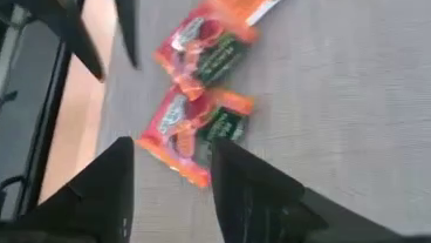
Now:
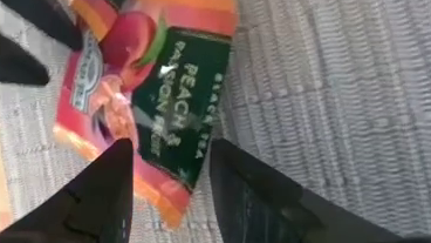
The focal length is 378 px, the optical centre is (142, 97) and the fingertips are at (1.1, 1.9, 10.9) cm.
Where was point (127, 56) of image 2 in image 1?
[198, 113]
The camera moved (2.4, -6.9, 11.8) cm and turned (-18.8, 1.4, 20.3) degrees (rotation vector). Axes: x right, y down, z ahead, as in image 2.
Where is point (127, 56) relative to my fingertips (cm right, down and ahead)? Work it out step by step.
Match in image 1: (198, 113)
Lens distortion: small
Without the rotation = (198, 113) rotated by (18.8, -1.4, -20.3) degrees = (171, -31)
Disparity in y = -31 - 56 = -87 px
Pixels from centre = -31 - 97 = -128 px
Depth = (focal length · move down - pixels from centre · move ahead) / disparity = (378 · (-6.9) - (-128) · 11.8) / (-87) = (-2608.2 - (-1510.4)) / (-87) = -1097.8 / (-87) = 12.6 cm
Right of the camera = (x - centre x) · depth / focal length = (127 - 142) · 12.6 / 378 = -0.5 cm
Down from the camera = (y - centre y) · depth / focal length = (56 - 97) · 12.6 / 378 = -1.4 cm
Offset = (right, down, depth) - fingertips = (-0.5, -1.4, 12.6) - (1.1, 1.9, 10.9) = (-1.6, -3.3, 1.7) cm
If I closed now, would that point be between the fingertips? no
